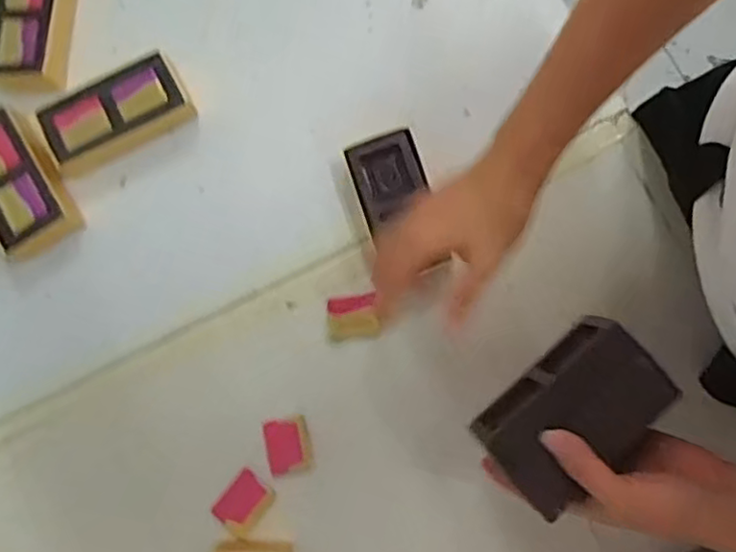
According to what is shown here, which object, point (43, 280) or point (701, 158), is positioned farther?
point (43, 280)

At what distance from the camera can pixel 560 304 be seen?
51.6cm

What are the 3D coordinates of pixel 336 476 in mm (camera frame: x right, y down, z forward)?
(-22, 152, 512)

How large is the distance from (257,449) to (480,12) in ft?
1.331

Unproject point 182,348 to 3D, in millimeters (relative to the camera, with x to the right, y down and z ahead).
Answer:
(-146, 56, 529)

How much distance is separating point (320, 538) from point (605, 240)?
0.323 metres

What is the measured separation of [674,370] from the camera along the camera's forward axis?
1.634 feet

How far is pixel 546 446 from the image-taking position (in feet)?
1.214

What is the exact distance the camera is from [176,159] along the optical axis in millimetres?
547

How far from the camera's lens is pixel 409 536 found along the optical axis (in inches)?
19.97

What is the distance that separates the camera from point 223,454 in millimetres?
522

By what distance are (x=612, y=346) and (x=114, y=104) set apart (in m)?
0.419

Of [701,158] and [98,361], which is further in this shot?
[98,361]

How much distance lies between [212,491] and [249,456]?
3.7cm

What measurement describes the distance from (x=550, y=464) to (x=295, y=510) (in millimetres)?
222

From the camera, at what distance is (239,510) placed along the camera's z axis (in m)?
0.509

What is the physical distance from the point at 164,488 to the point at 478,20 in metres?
0.459

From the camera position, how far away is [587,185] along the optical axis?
0.517m

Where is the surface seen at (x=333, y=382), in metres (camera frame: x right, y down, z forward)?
(-0.025, 0.081, 0.515)

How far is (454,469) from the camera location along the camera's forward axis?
0.499 m
